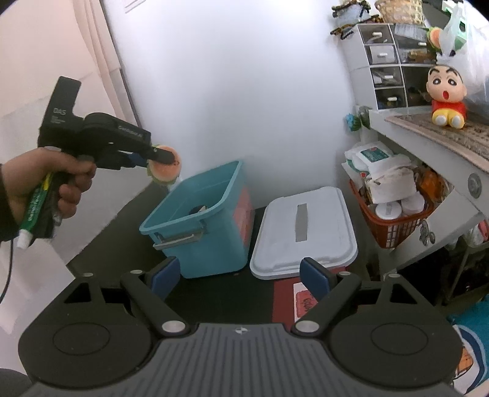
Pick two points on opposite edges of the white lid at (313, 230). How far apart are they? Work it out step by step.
Physical size ≈ 19.8 cm
Edges: (256, 242), (351, 223)
Apparent size = √((351 - 256)² + (242 - 223)²) = 97 px
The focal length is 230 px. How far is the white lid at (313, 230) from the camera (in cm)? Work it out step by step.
Depth = focal length · physical size / apparent size = 230 · 19.8 / 97 = 46.9 cm
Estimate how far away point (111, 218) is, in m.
0.45
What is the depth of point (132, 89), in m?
0.59
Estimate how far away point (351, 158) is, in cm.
45.8
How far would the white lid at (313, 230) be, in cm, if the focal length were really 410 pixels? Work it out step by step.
Depth = focal length · physical size / apparent size = 410 · 19.8 / 97 = 83.7 cm
